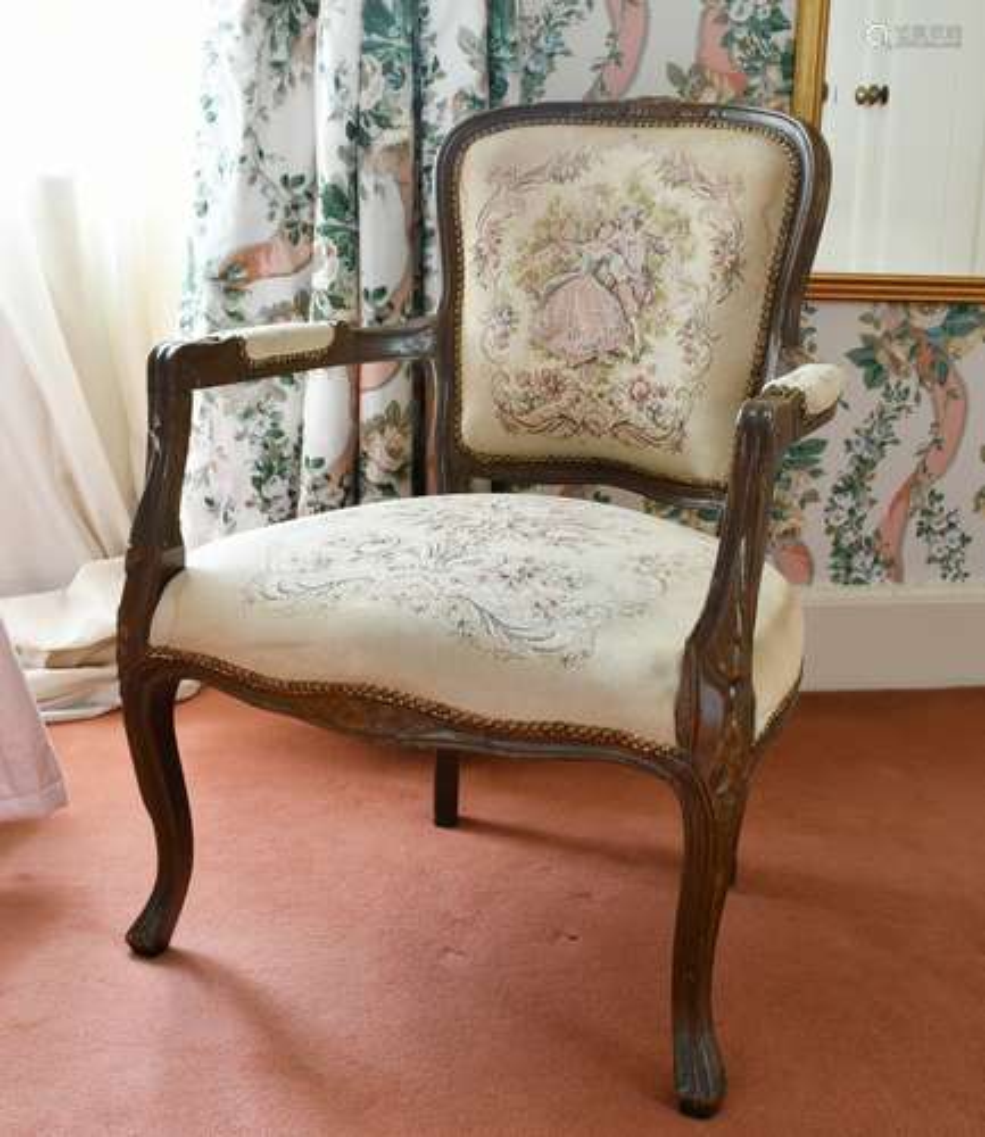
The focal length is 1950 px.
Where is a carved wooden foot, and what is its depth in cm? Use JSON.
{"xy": [701, 949], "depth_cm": 177.4}
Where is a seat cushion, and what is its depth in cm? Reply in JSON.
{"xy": [474, 608], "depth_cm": 174.8}
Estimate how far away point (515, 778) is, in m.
2.474
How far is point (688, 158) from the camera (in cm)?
210.3
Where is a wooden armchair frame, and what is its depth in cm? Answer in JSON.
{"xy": [440, 728], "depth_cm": 175.7}
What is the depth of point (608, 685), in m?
1.693
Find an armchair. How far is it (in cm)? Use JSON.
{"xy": [535, 585], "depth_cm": 177.7}
